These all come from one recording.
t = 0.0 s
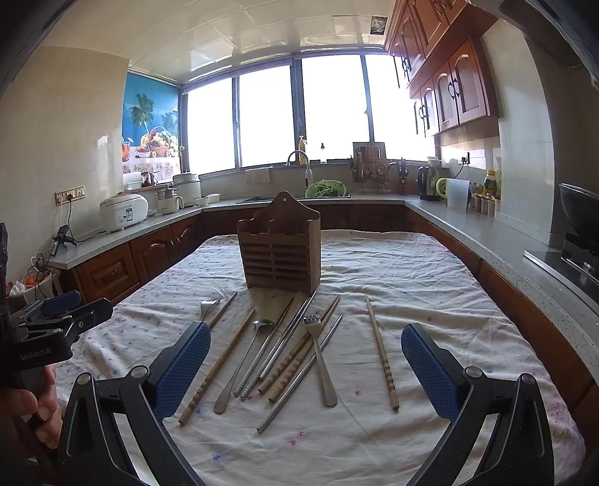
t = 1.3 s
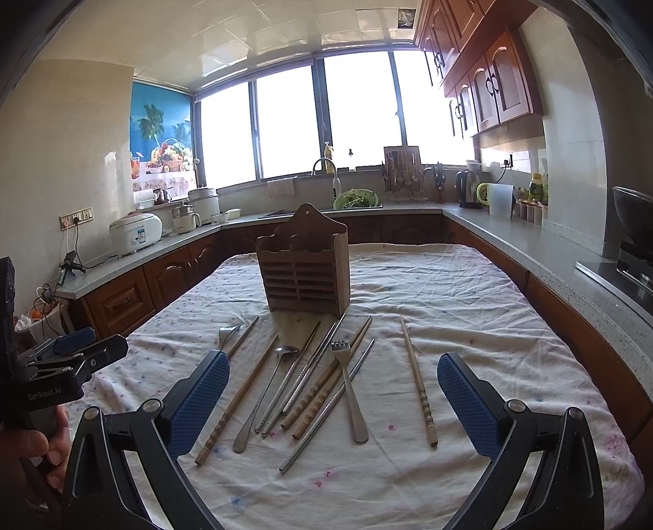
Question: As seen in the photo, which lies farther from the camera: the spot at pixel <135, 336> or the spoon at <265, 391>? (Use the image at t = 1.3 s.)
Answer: The spot at pixel <135, 336>

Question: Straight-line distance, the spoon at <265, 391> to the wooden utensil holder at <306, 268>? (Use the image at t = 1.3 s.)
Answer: 0.20 m

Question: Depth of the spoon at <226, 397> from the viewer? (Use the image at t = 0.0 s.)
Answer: 0.21 m

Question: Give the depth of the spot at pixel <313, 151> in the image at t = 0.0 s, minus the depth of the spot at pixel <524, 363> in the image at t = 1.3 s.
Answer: 1.74 m

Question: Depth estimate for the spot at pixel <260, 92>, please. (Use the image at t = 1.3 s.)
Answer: 1.85 m

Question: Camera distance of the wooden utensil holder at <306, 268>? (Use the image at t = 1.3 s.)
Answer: 0.40 m

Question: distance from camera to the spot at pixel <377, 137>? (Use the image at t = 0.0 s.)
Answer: 1.84 m

